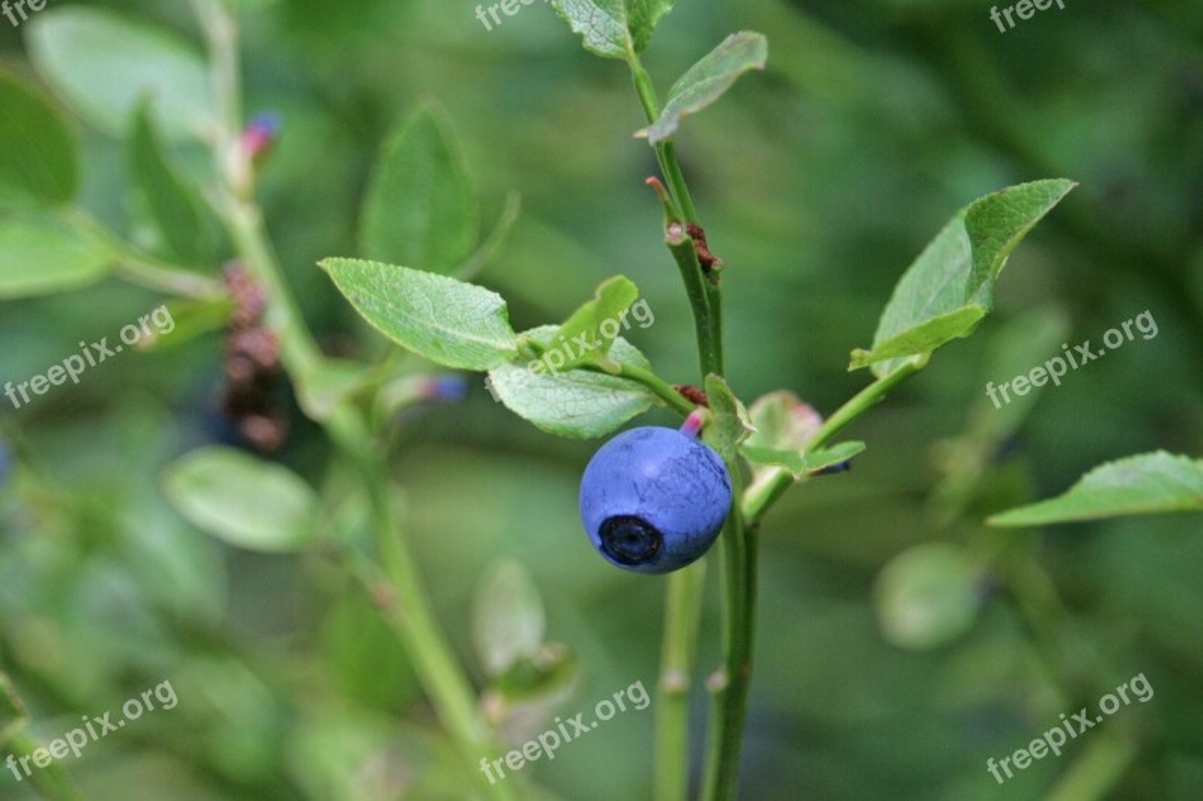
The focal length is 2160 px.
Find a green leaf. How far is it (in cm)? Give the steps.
Position in the image: (958, 275)
Opposite edges: (853, 368), (1054, 179)
Size in pixels = sqrt((1054 - 853)**2 + (368 - 179)**2) = 276 px
Real size ~ 1.5 cm
Distance = focal length * real size / size in pixels = 2160 * 1.5 / 276 = 11.7 cm
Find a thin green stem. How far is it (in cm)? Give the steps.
Position in the image: (826, 436)
Opposite edges: (743, 513), (925, 356)
Size in pixels = sqrt((925 - 743)**2 + (513 - 356)**2) = 240 px
Real size ~ 1.3 cm
Distance = focal length * real size / size in pixels = 2160 * 1.3 / 240 = 11.7 cm
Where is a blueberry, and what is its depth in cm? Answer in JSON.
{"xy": [654, 499], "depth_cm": 11.2}
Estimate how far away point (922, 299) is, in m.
0.122
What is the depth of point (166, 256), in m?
0.159
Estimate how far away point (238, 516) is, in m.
0.172
